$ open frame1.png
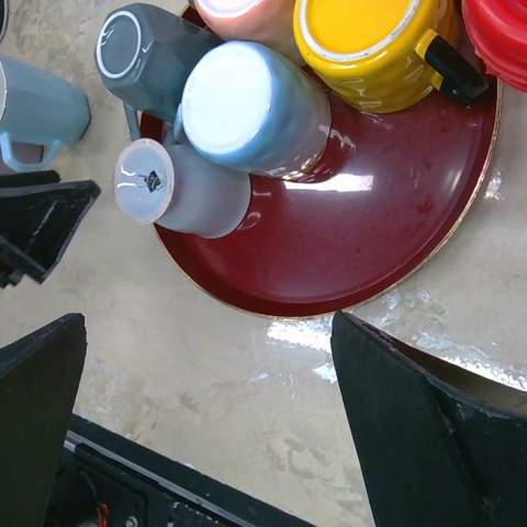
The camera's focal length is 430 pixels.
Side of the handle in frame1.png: right.
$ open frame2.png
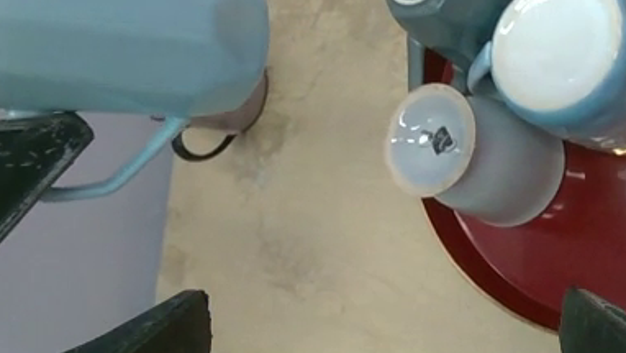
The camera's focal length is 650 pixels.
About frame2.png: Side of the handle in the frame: left.
